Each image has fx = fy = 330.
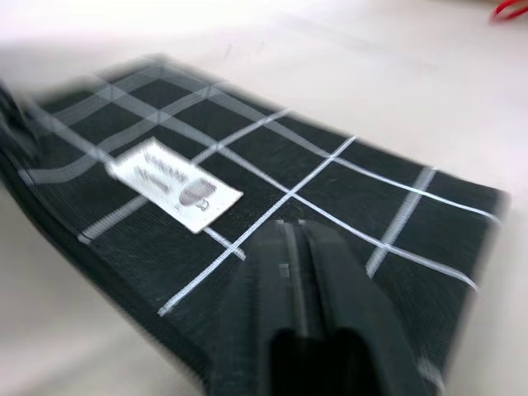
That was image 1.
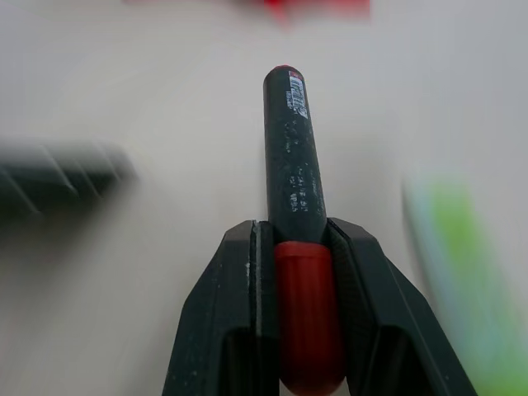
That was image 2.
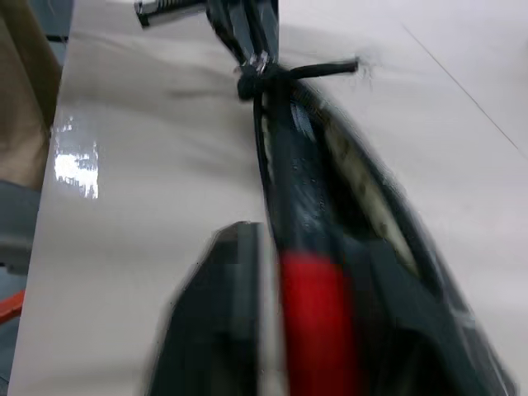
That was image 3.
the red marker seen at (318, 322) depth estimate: 6.8 centimetres.
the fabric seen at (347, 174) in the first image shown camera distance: 15.3 centimetres.
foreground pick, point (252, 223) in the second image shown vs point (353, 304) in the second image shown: Point (353, 304) in the second image shown.
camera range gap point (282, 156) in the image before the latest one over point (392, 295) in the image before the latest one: 4.1 centimetres.
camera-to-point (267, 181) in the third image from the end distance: 14.6 centimetres.
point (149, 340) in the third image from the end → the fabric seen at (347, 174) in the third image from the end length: 10.7 centimetres.
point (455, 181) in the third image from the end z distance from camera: 15.1 centimetres.
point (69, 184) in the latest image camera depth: 20.2 centimetres.
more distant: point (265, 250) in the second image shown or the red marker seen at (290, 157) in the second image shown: The red marker seen at (290, 157) in the second image shown.
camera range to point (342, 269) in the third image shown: 7.5 centimetres.
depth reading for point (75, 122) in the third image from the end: 17.6 centimetres.
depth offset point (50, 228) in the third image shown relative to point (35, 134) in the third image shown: -50.6 centimetres.
